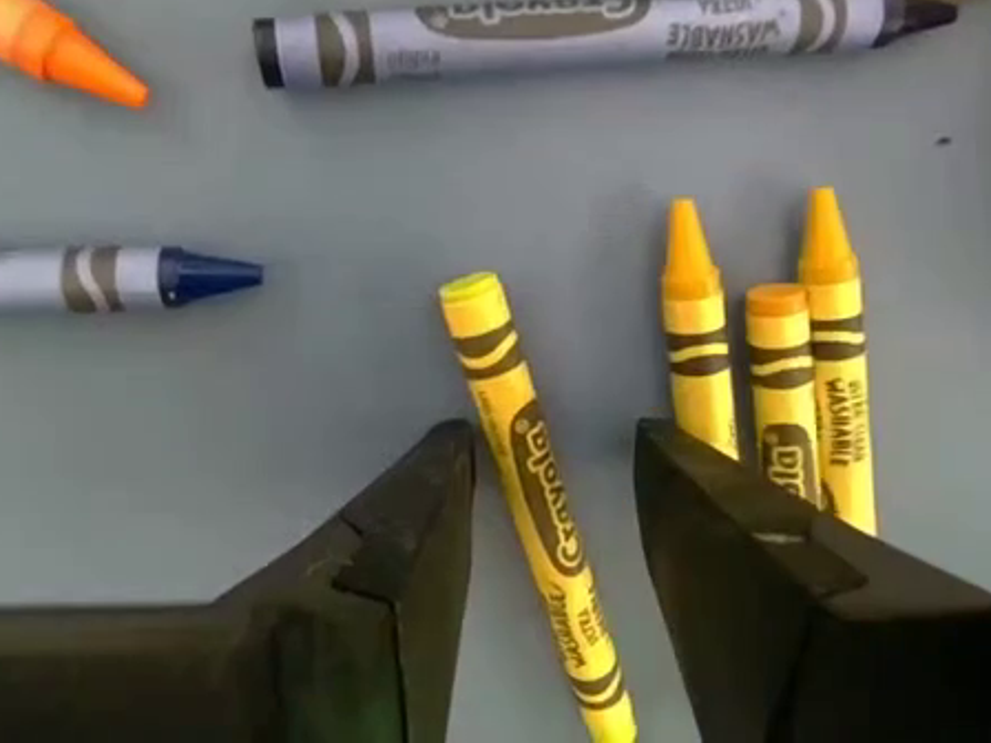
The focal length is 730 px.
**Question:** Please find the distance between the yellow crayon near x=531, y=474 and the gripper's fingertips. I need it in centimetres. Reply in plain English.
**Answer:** Measured at the fingertips, my distance to the yellow crayon near x=531, y=474 is 0.7 centimetres.

